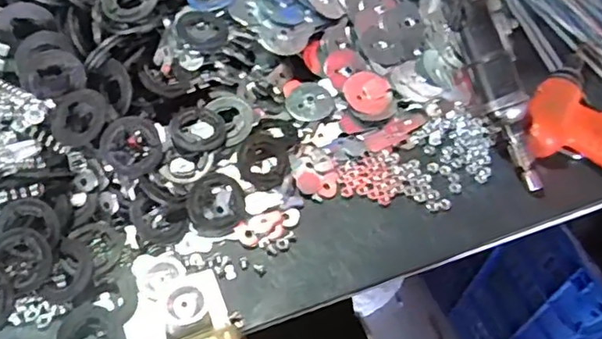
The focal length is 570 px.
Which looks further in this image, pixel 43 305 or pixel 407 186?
pixel 407 186

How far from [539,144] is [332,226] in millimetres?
209

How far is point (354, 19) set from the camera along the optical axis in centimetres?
59.1

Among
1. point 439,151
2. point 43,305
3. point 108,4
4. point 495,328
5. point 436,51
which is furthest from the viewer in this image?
point 495,328

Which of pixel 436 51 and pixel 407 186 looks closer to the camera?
pixel 407 186

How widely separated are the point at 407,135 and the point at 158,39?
0.246m

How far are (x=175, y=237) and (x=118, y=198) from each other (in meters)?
0.056

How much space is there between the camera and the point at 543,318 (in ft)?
2.590

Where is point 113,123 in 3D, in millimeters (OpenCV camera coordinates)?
(-150, -37, 457)

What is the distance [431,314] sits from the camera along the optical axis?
1.055m

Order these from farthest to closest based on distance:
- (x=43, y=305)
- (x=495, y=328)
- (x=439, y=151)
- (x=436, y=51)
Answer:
(x=495, y=328) > (x=436, y=51) > (x=439, y=151) > (x=43, y=305)

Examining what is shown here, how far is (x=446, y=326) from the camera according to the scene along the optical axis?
1045mm

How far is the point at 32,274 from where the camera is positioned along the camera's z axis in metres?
0.430

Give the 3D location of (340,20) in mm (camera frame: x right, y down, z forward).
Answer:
(40, -152, 588)

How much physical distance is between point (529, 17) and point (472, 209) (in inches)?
11.84

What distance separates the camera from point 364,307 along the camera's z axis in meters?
1.031

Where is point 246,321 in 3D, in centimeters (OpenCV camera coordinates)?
(-4.2, 11.6, 43.9)

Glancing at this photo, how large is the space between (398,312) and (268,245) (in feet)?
2.113

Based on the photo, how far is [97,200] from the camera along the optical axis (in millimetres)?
466

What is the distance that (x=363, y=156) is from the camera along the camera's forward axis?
0.535m

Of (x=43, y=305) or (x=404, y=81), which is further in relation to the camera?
(x=404, y=81)

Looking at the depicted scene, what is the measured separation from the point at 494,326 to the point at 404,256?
517 mm

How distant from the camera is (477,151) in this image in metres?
0.549
